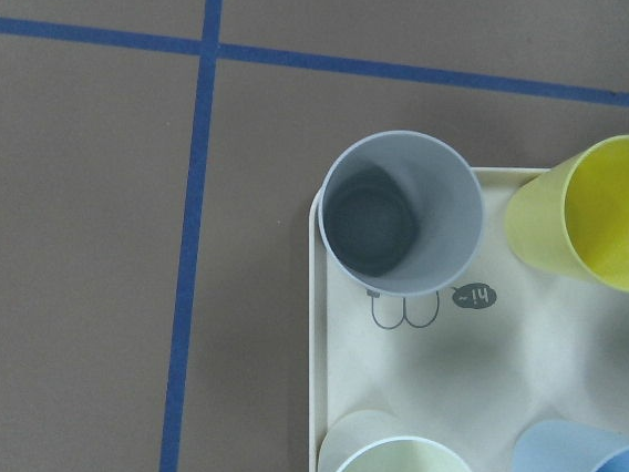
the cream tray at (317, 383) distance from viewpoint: 30.0 cm
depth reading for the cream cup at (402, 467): 30.5 cm
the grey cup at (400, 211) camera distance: 31.2 cm
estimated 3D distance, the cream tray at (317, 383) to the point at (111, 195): 16.2 cm
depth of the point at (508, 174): 31.4 cm
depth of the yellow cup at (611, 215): 30.0 cm
